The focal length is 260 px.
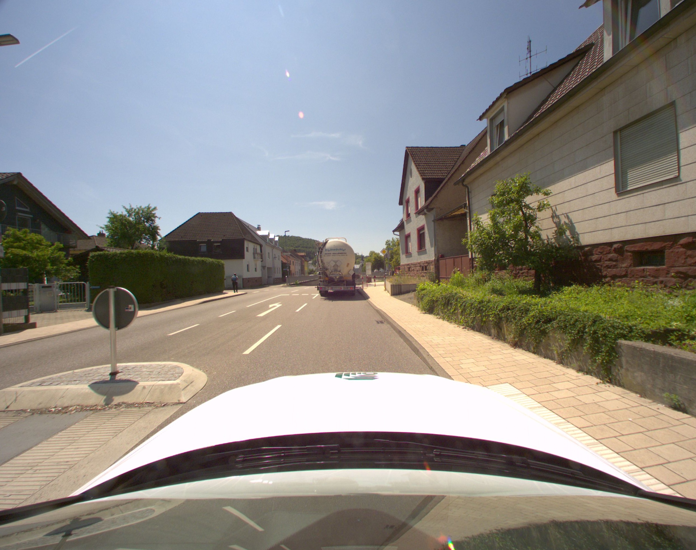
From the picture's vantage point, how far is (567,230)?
22.0 ft

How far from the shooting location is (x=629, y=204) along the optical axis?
208 inches

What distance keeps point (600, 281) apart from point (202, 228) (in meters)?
42.0

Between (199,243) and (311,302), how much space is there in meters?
28.3

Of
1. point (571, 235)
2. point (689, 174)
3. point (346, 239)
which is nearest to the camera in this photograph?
point (689, 174)

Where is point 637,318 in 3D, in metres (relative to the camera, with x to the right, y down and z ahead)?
(3.94, 0.61, 3.61)

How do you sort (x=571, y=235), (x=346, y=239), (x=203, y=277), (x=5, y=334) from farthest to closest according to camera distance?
1. (x=203, y=277)
2. (x=346, y=239)
3. (x=5, y=334)
4. (x=571, y=235)

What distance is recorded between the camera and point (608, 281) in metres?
5.46

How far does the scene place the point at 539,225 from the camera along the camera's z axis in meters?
7.67

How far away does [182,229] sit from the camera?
36.9 meters

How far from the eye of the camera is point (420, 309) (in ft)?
29.1

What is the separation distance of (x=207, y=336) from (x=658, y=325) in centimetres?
837

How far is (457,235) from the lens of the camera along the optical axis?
15.7 m

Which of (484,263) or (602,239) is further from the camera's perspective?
(484,263)

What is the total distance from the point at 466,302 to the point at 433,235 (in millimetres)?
10266

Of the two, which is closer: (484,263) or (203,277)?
(484,263)

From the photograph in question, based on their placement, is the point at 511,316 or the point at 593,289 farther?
the point at 593,289

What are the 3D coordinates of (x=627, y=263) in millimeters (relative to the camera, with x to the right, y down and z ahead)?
(5670, -210, 5383)

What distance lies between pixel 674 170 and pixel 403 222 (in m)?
18.4

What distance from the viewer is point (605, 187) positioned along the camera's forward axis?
573cm

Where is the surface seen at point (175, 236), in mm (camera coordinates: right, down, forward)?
(-24280, -4924, 35645)

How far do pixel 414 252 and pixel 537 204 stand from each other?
12.7 metres

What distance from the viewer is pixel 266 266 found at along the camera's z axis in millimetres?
48486
